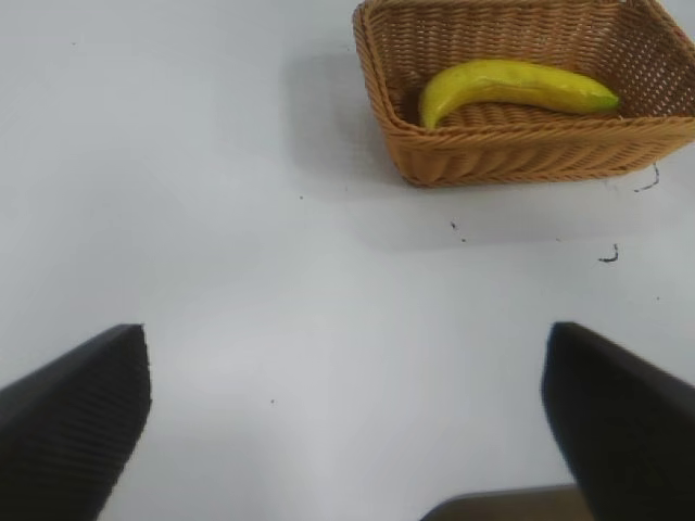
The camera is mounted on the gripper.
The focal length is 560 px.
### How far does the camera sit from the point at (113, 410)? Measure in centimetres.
10.8 cm.

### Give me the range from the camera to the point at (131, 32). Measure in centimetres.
52.2 cm.

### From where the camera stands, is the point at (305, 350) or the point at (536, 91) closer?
The point at (305, 350).

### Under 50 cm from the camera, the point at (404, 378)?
Yes.

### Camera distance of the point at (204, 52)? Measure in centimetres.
51.2 cm.

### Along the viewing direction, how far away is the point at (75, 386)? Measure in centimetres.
9.5 cm.

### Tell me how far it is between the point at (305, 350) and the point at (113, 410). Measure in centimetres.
24.0 cm.

